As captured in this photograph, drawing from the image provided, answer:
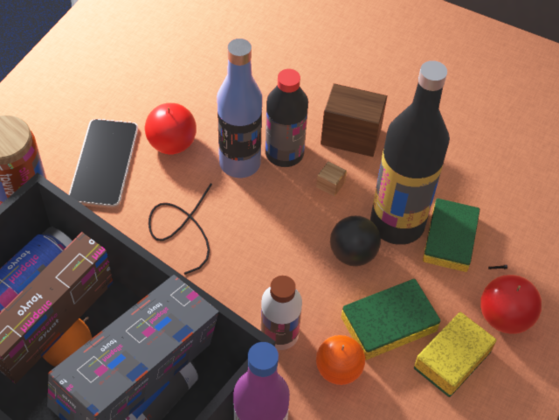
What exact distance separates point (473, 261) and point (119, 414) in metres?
0.53

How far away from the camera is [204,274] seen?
1257mm

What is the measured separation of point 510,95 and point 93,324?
0.71 m

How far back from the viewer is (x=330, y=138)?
1.37 meters

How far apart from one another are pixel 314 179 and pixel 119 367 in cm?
46.5

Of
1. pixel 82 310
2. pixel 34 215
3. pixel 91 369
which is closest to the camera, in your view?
pixel 91 369

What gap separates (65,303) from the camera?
3.528ft

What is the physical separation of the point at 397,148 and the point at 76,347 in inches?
17.81

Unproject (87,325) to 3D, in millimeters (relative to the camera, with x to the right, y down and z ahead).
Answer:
(-244, 148, 1205)

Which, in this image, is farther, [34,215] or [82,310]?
[34,215]

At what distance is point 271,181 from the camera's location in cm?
134.7

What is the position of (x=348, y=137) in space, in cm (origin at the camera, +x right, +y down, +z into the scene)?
(9.8, -10.3, 135.7)

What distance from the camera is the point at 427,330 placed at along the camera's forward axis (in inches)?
47.28

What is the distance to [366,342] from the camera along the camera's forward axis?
1176 millimetres

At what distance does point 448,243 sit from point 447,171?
0.14 m

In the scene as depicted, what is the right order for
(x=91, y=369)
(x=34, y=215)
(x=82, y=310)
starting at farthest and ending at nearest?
(x=34, y=215) → (x=82, y=310) → (x=91, y=369)

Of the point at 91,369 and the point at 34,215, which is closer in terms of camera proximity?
the point at 91,369

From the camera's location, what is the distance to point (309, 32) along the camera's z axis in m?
1.52

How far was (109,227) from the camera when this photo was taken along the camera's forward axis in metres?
1.15

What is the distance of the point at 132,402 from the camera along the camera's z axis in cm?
102.3

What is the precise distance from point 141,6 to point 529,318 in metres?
0.79

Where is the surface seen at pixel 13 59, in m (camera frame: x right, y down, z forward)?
(-0.733, -0.413, 2.598)
